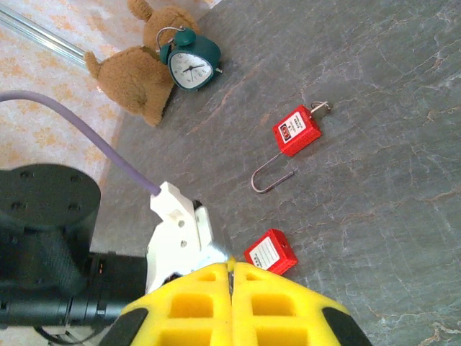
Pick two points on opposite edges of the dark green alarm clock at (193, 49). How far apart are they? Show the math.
Real span ≈ 8.3 cm
Opposite edges: (168, 66), (209, 39)
Span in pixels = √((209 − 168)² + (66 − 39)²) = 49 px
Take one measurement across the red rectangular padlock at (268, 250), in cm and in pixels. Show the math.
Real span ≈ 4.0 cm
Opposite edges: (258, 240), (286, 270)
Span in pixels = √((286 − 258)² + (270 − 240)²) = 41 px
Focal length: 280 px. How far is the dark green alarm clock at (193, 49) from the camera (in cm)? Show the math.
Depth = focal length × real span ÷ span in pixels = 280 × 8.3 ÷ 49 = 47.4 cm
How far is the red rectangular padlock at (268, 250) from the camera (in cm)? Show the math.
Depth = focal length × real span ÷ span in pixels = 280 × 4.0 ÷ 41 = 27.3 cm
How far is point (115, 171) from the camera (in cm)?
72.0
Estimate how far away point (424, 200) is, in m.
0.218
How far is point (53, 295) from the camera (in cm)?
19.7
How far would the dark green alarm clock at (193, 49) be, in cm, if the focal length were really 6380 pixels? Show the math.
Depth = focal length × real span ÷ span in pixels = 6380 × 8.3 ÷ 49 = 1080.7 cm
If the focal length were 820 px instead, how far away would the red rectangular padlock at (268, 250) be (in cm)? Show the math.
Depth = focal length × real span ÷ span in pixels = 820 × 4.0 ÷ 41 = 80.0 cm
